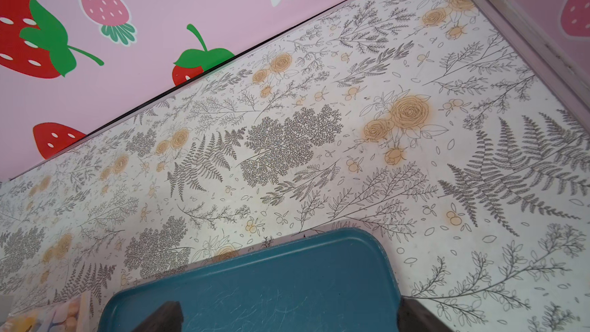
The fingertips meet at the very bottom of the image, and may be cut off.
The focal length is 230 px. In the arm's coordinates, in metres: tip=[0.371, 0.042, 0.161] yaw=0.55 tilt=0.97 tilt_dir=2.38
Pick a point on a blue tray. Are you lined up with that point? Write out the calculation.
Blue tray: pixel (289, 311)
Spot straight below the gripper: (343, 310)
Gap right in the picture ≈ -0.054 m
Gap up in the picture ≈ -0.002 m
Picture right, in the arm's axes = (cos(yaw), sin(yaw)) = (cos(0.55), sin(0.55)) = (0.853, 0.523)
Picture up, in the arm's axes = (-sin(yaw), cos(yaw)) = (-0.523, 0.853)
Move = gap right × picture right + gap up × picture up = -0.054 × (0.853, 0.523) + (-0.002) × (-0.523, 0.853) = (-0.045, -0.030) m
Goal = tip + move = (0.371, 0.042) + (-0.045, -0.030) = (0.326, 0.012) m
Length of the move = √((-0.045)² + (-0.030)²) = 0.054 m
Lined up (within 0.02 m)? 0.054 ≥ 0.02, so no
